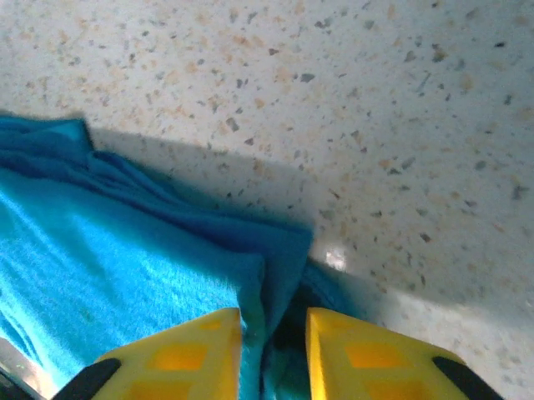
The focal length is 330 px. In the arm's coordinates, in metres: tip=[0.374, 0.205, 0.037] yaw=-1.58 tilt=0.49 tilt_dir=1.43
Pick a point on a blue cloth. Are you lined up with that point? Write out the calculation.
Blue cloth: at (112, 262)
Spot straight below the gripper: (278, 316)
Offset right in the picture ≈ -0.063 m
Offset up in the picture ≈ 0.004 m
Picture right, in the arm's axes = (cos(yaw), sin(yaw)) = (cos(-1.58), sin(-1.58)) = (-0.009, -1.000)
Picture up, in the arm's axes = (-sin(yaw), cos(yaw)) = (1.000, -0.009)
Move = offset right × picture right + offset up × picture up = -0.063 × (-0.009, -1.000) + 0.004 × (1.000, -0.009) = (0.005, 0.063) m
New position = tip + move = (0.374, 0.205) + (0.005, 0.063) = (0.379, 0.268) m
Length of the move = √(0.005² + 0.063²) = 0.063 m
Lined up (within 0.02 m)? 0.063 ≥ 0.02, so no
